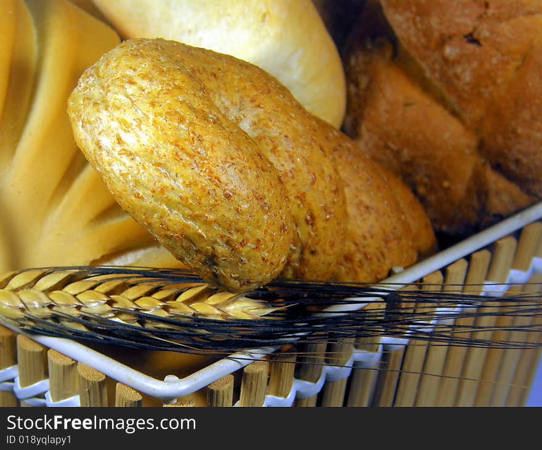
The golden seeded bread loaf at pixel 231,184 is at a depth of 23.9 centimeters.
The z-distance from the camera to the spot at 485,111 is 33.5 centimeters.
Relative to the camera, the spot at 94,256 sits at a depth of 29.5 centimeters.
The distance between the lens and the spot at 448,27 is 32.7 centimeters.
From the look of it, the spot at 462,212 is 35.3 centimeters from the camera.
In the real scene, the golden seeded bread loaf at pixel 231,184 and the spot at 485,111 are separated by 13.9 centimeters, point to point.
